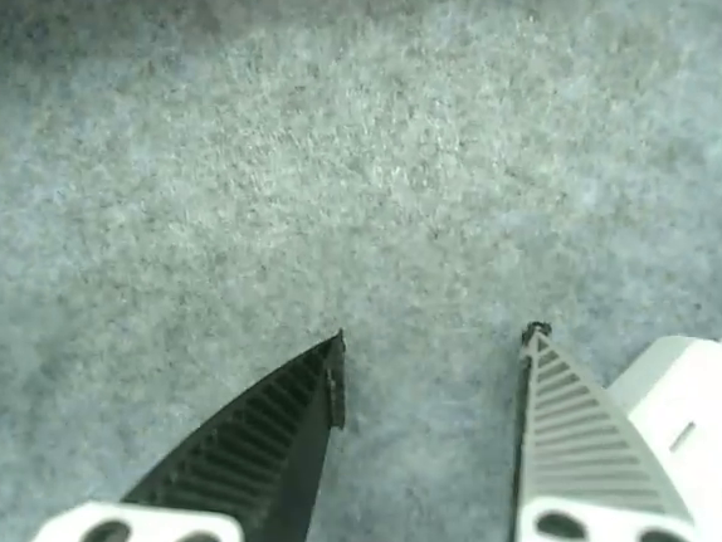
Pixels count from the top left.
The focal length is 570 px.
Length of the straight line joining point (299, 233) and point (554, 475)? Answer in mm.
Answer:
75mm
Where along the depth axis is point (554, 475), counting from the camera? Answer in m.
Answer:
0.085m
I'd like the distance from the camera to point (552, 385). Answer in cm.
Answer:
10.6cm
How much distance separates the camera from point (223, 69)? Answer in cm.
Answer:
13.8cm
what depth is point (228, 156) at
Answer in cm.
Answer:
13.6cm
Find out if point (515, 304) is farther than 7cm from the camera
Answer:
yes
